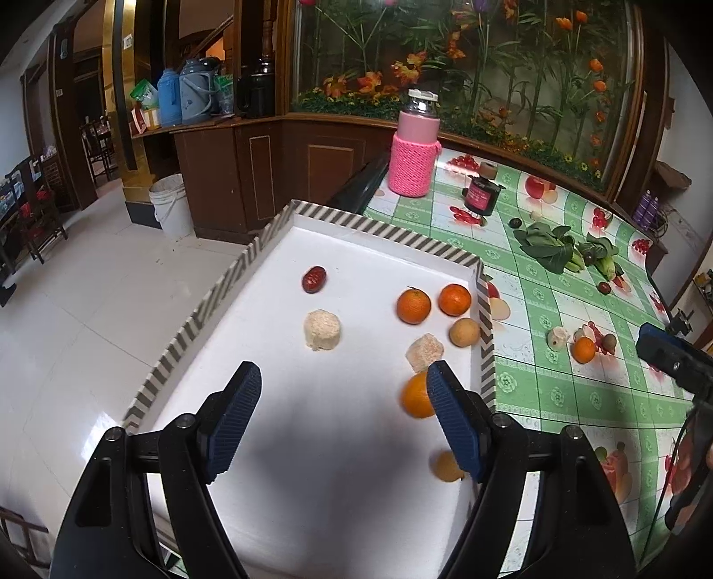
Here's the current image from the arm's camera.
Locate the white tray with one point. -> 388,232
